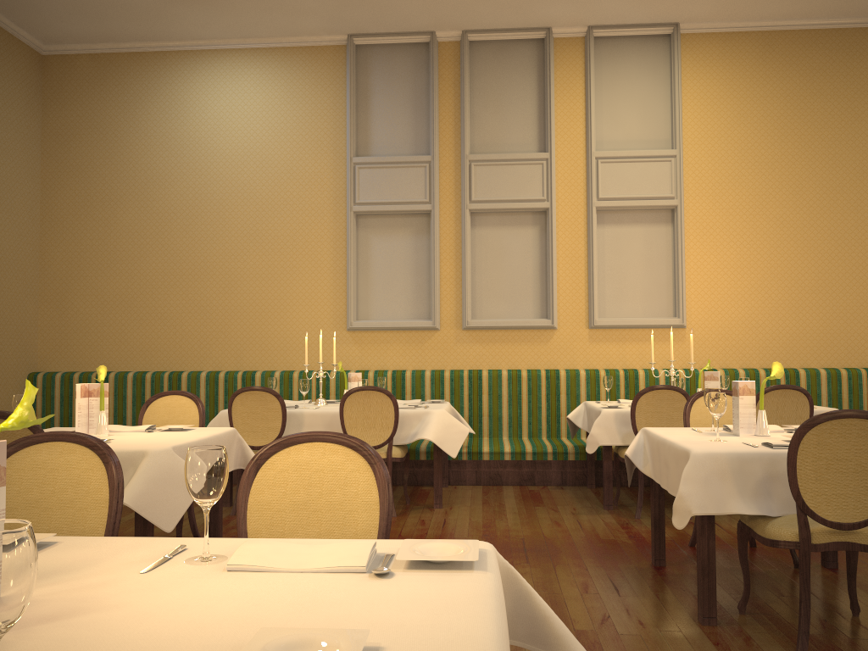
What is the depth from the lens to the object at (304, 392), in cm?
601.8
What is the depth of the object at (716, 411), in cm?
404.2
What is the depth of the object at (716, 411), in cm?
357.4
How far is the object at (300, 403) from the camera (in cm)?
660.5
